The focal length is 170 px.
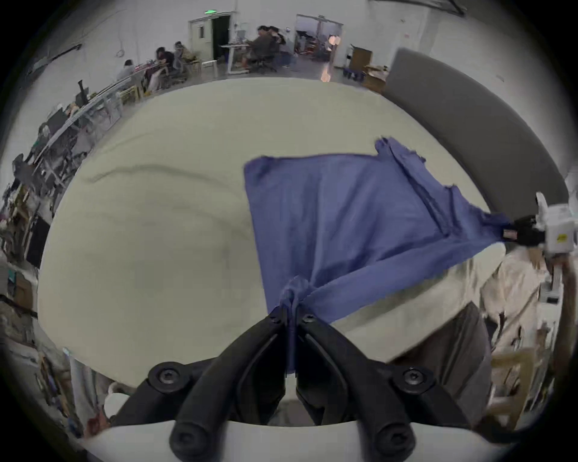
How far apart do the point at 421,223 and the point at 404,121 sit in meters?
0.833

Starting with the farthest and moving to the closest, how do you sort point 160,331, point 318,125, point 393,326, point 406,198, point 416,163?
point 318,125 → point 416,163 → point 406,198 → point 393,326 → point 160,331

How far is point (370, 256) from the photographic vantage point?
9.00 inches

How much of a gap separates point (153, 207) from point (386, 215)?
0.449 m

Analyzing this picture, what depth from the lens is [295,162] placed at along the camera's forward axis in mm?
311

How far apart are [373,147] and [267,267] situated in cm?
48.9

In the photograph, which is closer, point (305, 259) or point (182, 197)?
point (305, 259)

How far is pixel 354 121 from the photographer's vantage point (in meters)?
0.550

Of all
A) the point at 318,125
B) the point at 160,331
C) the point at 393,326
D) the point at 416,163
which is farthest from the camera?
the point at 318,125

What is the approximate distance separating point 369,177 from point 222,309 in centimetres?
34.7

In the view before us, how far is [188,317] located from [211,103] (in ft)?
2.612

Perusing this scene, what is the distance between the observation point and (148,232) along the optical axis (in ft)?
0.843

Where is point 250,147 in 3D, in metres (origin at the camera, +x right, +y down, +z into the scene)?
(-0.099, -0.212, 0.394)

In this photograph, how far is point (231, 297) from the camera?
0.226 meters

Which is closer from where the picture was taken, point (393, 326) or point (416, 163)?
point (393, 326)

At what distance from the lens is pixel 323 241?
22.0cm

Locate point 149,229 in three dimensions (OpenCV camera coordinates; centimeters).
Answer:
(-27.2, -0.5, 26.1)

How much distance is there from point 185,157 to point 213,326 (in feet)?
1.306

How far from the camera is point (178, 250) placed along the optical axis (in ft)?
0.817

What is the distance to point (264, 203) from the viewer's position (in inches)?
9.54

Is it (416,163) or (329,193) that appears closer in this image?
(329,193)

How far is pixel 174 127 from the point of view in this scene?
446 millimetres

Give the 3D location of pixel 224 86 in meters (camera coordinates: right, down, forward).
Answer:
(-0.378, -0.841, 0.712)
